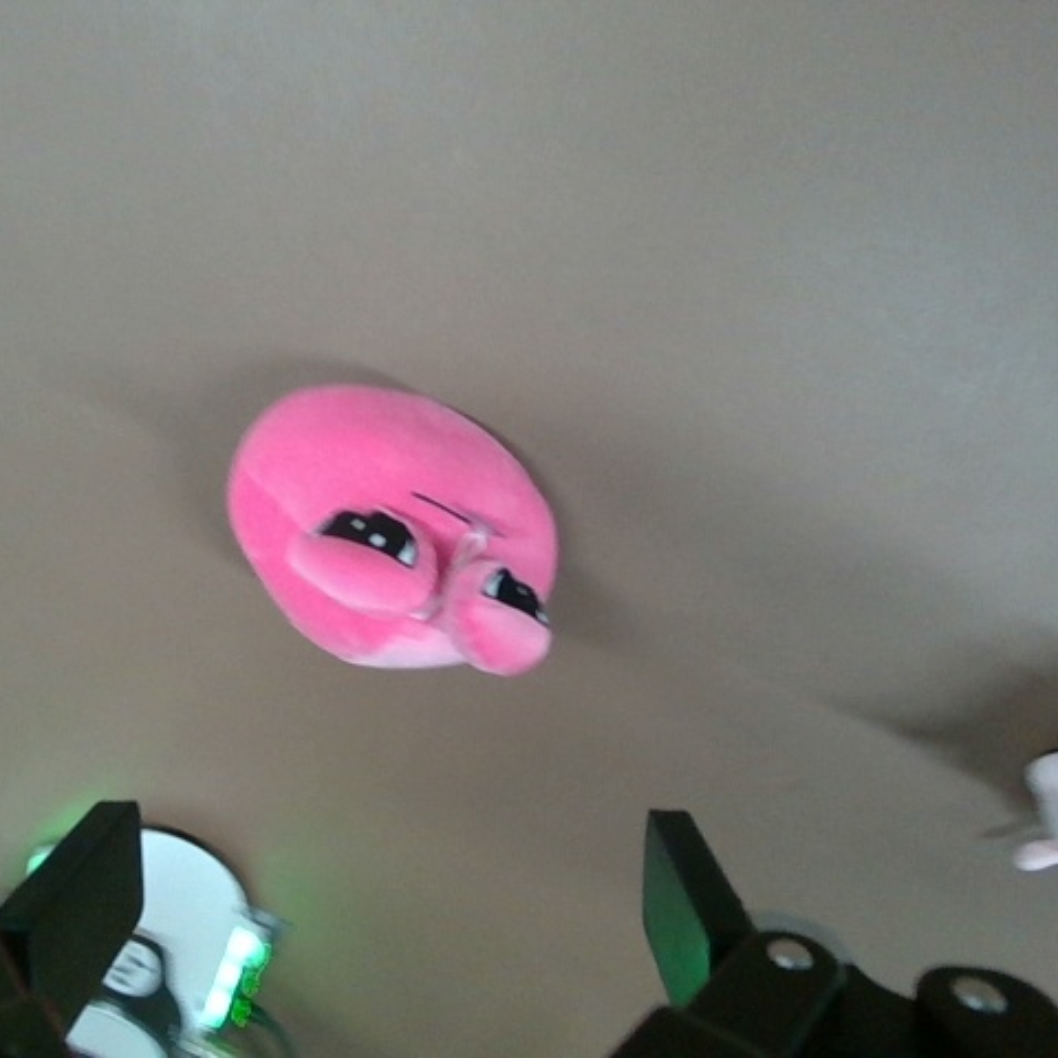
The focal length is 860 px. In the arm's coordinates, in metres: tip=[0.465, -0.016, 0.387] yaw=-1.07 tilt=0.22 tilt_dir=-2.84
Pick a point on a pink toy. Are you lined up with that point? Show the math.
Pink toy: at (393, 530)
Spot straight below the gripper: (448, 505)
Offset right in the image ≈ -0.023 m
Offset up in the image ≈ 0.000 m
Image right, in the arm's axes = (cos(yaw), sin(yaw)) = (cos(-1.07), sin(-1.07)) = (0.480, -0.877)
Image up, in the arm's axes = (-sin(yaw), cos(yaw)) = (0.877, 0.480)
Move = offset right × image right + offset up × image up = -0.023 × (0.480, -0.877) + 0.000 × (0.877, 0.480) = (-0.011, 0.020) m
Goal = tip + move = (0.465, -0.016) + (-0.011, 0.020) = (0.454, 0.004) m
Distance to move = √((-0.011)² + 0.020²) = 0.023 m
Lined up (within 0.02 m)? 0.023 ≥ 0.02, so no
